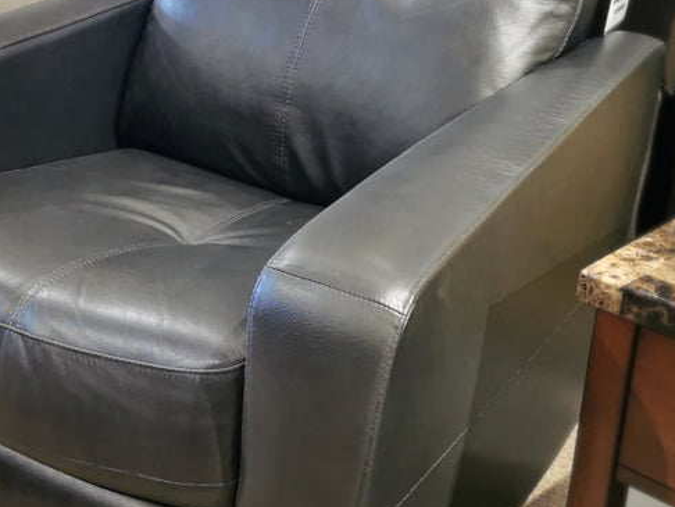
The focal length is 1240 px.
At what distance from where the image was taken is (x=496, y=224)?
113cm

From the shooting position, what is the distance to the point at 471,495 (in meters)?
1.35

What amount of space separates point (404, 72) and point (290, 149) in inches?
6.9

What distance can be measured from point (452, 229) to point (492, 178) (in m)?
0.10

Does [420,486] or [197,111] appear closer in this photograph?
[420,486]

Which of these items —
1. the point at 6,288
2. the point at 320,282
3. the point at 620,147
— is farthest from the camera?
the point at 620,147

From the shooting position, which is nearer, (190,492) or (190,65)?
(190,492)

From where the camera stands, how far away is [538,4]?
1457 millimetres

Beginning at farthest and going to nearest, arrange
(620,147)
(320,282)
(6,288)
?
1. (620,147)
2. (6,288)
3. (320,282)

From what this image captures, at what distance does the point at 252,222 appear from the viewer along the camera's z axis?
4.80 feet

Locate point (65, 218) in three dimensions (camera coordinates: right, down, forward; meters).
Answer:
(-0.31, -0.04, 1.37)

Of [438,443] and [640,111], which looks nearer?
[438,443]

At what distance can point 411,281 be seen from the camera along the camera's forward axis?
1.01 metres

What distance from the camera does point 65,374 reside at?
1157 millimetres

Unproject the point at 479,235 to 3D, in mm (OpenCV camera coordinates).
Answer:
(122, -16, 1097)

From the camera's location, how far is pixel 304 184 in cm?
155

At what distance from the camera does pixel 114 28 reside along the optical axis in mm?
1653

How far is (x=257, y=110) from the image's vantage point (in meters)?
1.55

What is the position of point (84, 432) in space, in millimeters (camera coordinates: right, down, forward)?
(-243, 172, 1171)

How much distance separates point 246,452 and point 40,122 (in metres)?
0.66

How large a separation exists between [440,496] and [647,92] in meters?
0.55

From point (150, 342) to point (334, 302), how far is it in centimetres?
22

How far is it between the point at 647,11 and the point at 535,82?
606mm
